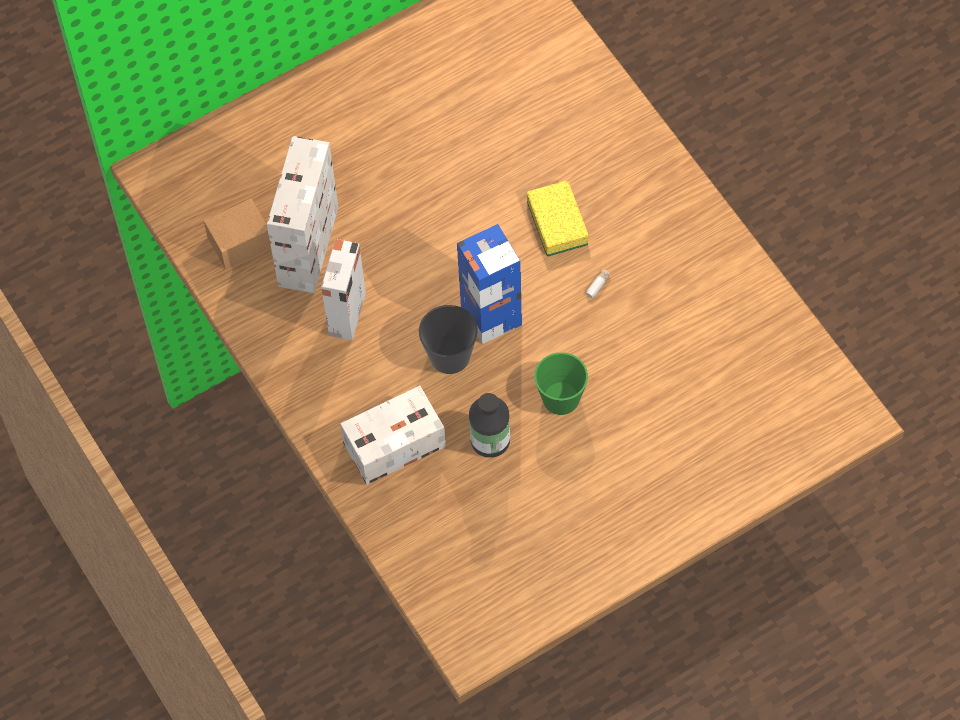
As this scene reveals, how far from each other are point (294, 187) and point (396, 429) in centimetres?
39.3

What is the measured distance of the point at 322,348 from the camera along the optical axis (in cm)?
423.5

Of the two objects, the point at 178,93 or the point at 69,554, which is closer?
the point at 178,93

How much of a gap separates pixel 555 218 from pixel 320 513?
101.1 cm

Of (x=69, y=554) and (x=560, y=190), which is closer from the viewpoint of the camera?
(x=560, y=190)

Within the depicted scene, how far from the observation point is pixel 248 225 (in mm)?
4272

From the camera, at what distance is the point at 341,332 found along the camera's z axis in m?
4.224

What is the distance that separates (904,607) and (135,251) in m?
1.506

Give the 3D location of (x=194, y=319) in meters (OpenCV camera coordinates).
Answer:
(-0.509, -0.072, 4.945)

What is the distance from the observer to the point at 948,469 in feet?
16.661

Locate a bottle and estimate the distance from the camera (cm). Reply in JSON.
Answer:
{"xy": [489, 426], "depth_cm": 406.1}

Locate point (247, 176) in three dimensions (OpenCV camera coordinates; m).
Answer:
(-0.366, -0.289, 4.375)

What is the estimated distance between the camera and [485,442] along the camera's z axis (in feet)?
13.450

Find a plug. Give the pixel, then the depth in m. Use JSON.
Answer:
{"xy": [597, 283], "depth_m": 4.258}

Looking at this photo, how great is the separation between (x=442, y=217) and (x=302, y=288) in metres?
0.250

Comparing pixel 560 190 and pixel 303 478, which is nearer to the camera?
pixel 560 190

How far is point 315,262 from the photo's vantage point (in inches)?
166.85

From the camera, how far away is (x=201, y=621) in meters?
3.628

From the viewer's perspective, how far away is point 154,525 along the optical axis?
506.7 centimetres
